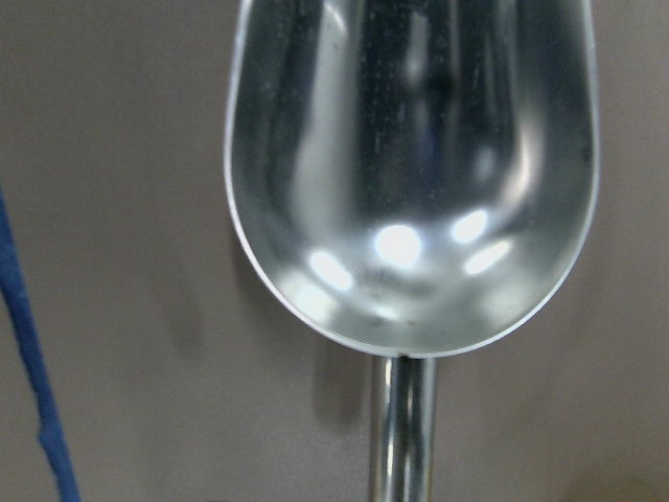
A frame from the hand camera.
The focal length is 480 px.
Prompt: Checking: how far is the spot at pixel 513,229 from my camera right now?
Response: Around 15.6 cm.

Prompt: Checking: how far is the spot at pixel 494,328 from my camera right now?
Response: Around 15.0 cm.

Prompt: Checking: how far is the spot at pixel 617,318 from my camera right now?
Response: Around 19.6 cm.

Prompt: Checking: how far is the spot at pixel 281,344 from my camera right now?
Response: Around 17.9 cm.

